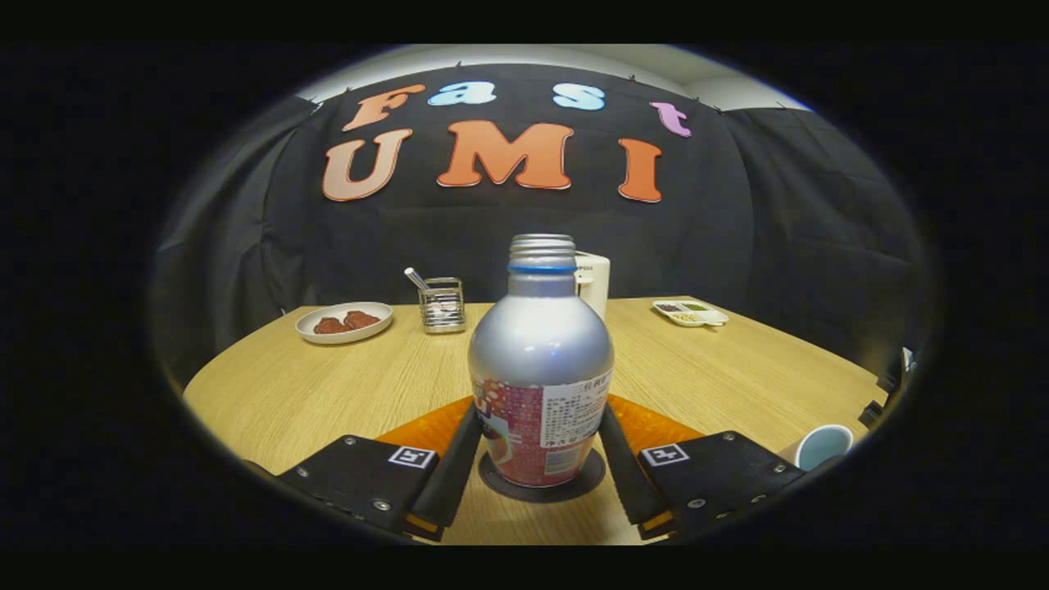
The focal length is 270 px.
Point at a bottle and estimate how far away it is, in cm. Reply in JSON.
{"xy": [541, 341], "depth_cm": 9.6}
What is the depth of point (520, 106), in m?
0.475
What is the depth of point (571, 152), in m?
0.532
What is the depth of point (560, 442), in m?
0.104
